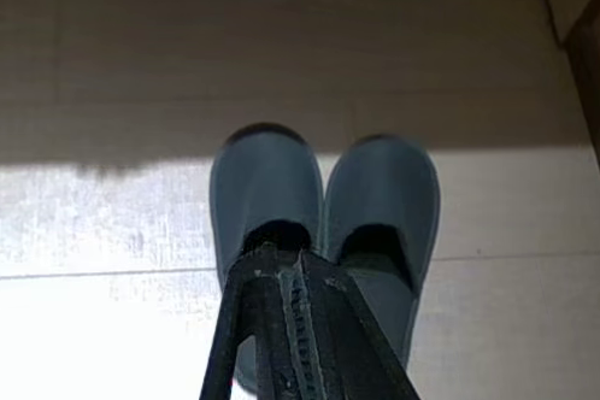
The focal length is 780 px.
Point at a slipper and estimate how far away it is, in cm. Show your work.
Pixel: (264, 180)
Endpoints: (209, 208), (321, 194)
Apparent span = √((321 − 209)² + (208 − 194)²) = 113 px
Actual span ≈ 10.7 cm
Distance from the camera = focal length × actual span ÷ apparent span = 780 × 10.7 ÷ 113 = 73.9 cm
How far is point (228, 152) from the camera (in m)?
0.774
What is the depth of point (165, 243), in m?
0.752
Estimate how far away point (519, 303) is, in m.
0.745
